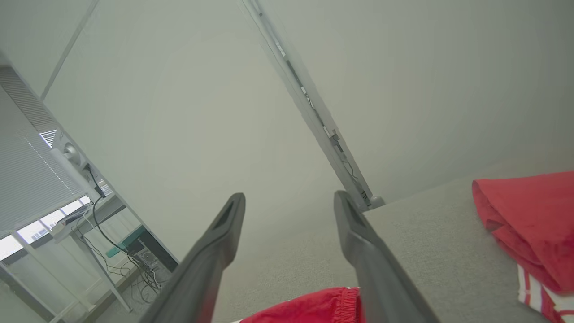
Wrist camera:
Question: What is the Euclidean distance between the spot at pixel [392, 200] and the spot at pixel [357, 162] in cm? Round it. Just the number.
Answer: 14

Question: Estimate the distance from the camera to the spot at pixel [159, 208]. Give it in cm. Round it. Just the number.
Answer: 85

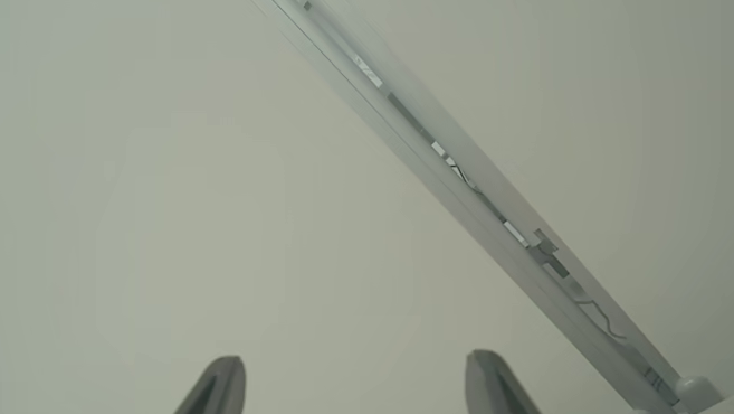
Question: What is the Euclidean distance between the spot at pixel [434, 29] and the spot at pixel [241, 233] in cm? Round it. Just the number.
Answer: 29

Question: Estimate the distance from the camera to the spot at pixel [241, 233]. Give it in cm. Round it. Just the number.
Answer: 62

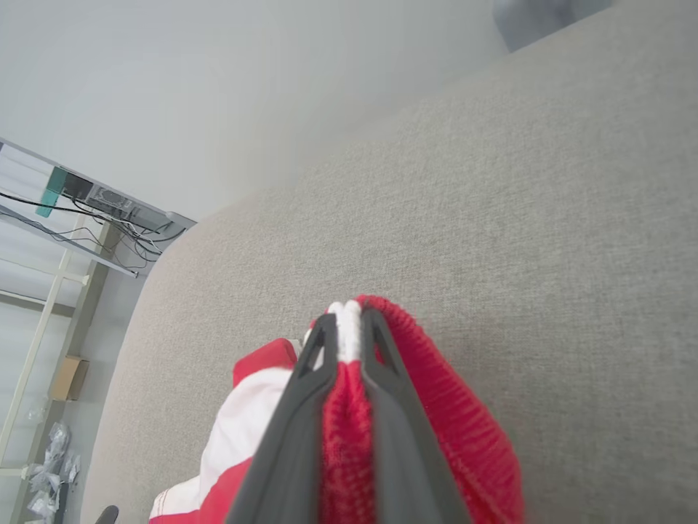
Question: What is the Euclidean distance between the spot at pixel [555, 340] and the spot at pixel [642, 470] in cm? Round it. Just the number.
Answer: 5

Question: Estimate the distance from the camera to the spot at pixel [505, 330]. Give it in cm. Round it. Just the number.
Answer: 17

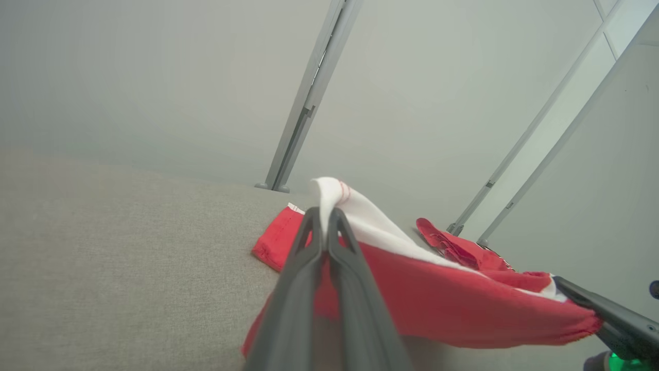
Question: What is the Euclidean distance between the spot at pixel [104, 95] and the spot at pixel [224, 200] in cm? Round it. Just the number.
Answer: 29

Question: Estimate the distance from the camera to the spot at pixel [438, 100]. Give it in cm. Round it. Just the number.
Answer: 73

